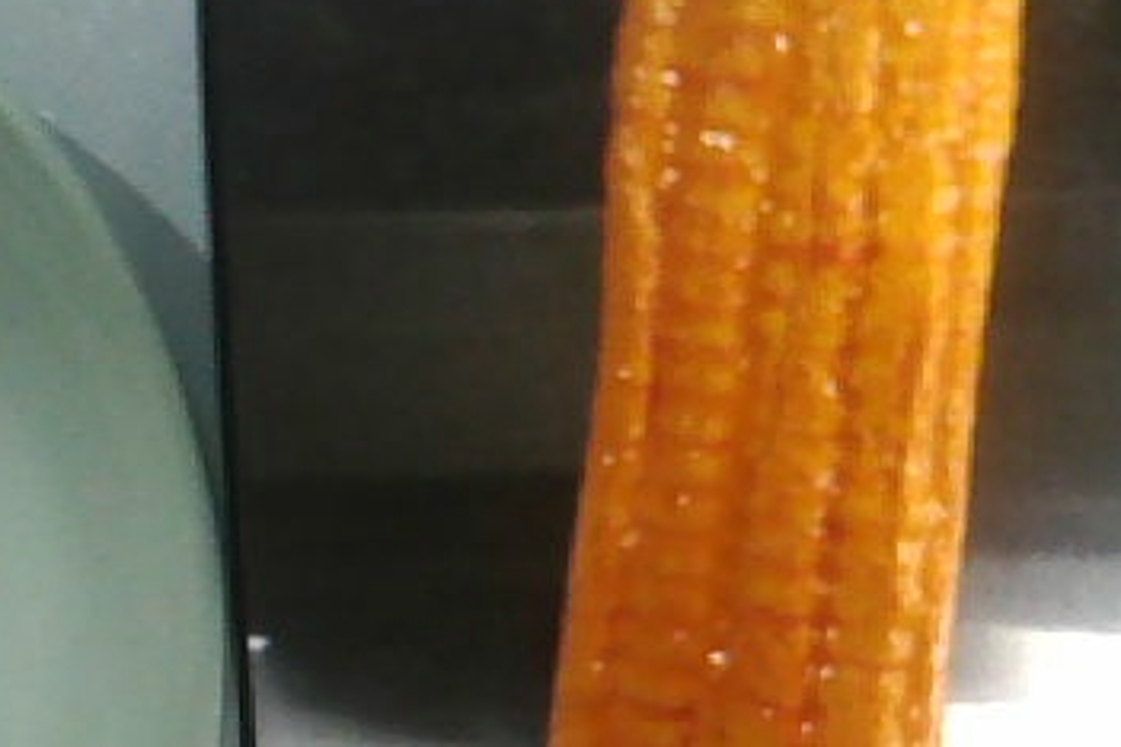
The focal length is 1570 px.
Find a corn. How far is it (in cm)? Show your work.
Pixel: (822, 36)
Opposite edges: (603, 354), (975, 390)
Size in pixels = √((975 − 603)² + (390 − 354)²) = 374 px
Real size ≈ 3.5 cm
Depth = focal length × real size / size in pixels = 1570 × 3.5 / 374 = 14.7 cm
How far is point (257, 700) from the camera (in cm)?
19.3
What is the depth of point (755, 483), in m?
0.147
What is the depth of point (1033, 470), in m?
0.183
